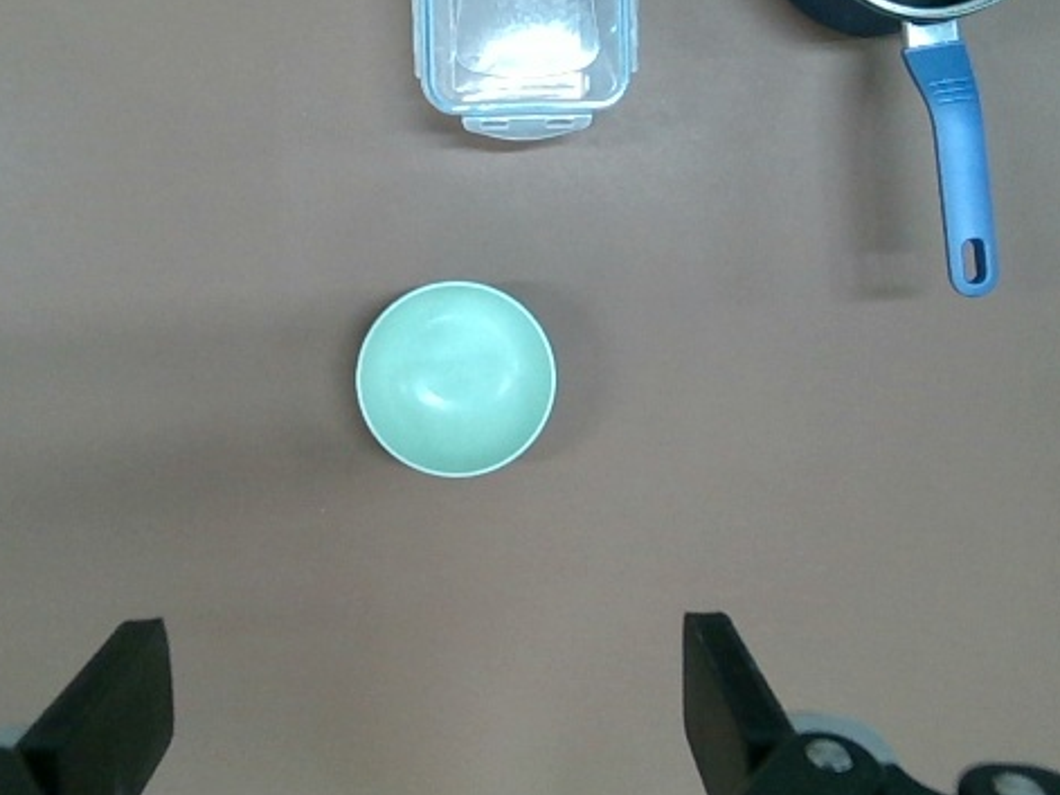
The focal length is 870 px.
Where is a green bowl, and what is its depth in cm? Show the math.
Pixel: (457, 377)
Endpoints: (356, 379), (554, 379)
Span in the image = 554 − 356 = 198 px
True span ≈ 13.7 cm
Depth = focal length × true span / span in the image = 870 × 13.7 / 198 = 60.2 cm
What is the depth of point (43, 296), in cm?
61.8
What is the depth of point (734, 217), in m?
0.623
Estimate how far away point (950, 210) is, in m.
0.563
